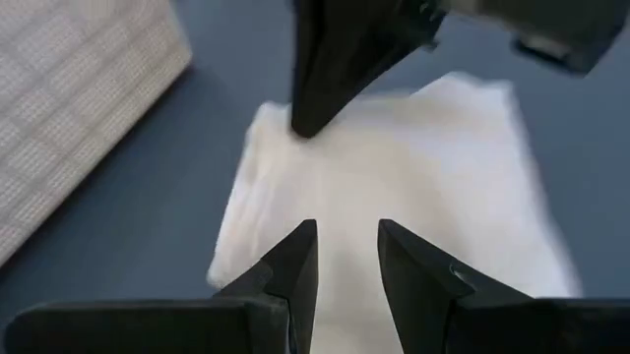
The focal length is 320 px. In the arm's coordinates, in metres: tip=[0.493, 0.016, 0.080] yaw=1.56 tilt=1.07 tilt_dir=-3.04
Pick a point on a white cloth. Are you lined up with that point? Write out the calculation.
White cloth: pixel (418, 161)
Spot straight below the gripper: (365, 304)
Offset right in the picture ≈ 0.041 m
Offset up in the picture ≈ 0.079 m
Picture right, in the arm's axes = (cos(yaw), sin(yaw)) = (cos(1.56), sin(1.56)) = (0.011, 1.000)
Picture up, in the arm's axes = (-sin(yaw), cos(yaw)) = (-1.000, 0.011)
Move = offset right × picture right + offset up × picture up = 0.041 × (0.011, 1.000) + 0.079 × (-1.000, 0.011) = (-0.079, 0.042) m
Goal = tip + move = (0.493, 0.016) + (-0.079, 0.042) = (0.414, 0.058) m
Distance to move = √((-0.079)² + 0.042²) = 0.089 m
Lined up (within 0.02 m)? 0.089 ≥ 0.02, so no
